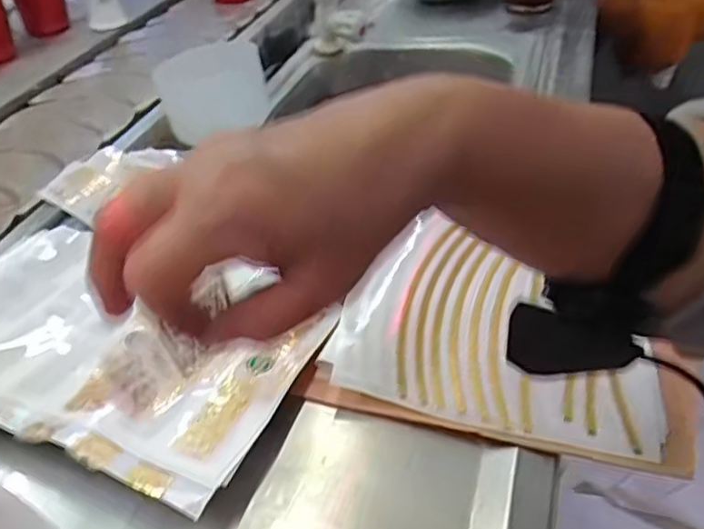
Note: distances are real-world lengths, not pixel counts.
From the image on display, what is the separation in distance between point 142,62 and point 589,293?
832 millimetres

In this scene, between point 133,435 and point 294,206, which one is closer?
point 294,206

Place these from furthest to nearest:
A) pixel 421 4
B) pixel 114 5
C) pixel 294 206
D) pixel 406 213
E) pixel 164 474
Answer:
pixel 421 4, pixel 114 5, pixel 164 474, pixel 406 213, pixel 294 206

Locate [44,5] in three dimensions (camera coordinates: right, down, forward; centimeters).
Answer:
(-52.2, -43.7, 106.2)

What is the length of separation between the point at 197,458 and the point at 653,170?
0.285 m

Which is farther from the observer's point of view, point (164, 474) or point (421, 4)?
point (421, 4)

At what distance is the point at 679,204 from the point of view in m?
0.273

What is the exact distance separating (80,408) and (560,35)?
881 mm

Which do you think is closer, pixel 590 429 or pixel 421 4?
pixel 590 429

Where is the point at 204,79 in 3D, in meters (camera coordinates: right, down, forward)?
(-0.170, -0.211, 0.729)

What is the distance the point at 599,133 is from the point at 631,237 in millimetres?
51

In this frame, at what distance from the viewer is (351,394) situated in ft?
1.401

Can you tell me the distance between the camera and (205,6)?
118.7 cm

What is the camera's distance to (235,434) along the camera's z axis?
0.377 meters

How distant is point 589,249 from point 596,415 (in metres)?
0.152

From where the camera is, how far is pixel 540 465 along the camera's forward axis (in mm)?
386

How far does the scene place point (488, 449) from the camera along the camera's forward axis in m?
0.397

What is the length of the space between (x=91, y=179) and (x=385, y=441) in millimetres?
436

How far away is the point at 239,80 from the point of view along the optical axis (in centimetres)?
74.0

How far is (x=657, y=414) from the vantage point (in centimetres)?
38.1

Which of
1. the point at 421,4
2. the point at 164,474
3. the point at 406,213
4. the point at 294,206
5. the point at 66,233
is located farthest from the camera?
the point at 421,4

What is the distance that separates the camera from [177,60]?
715 mm

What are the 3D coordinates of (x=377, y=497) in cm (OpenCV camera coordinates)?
(1.5, 14.2, 37.7)
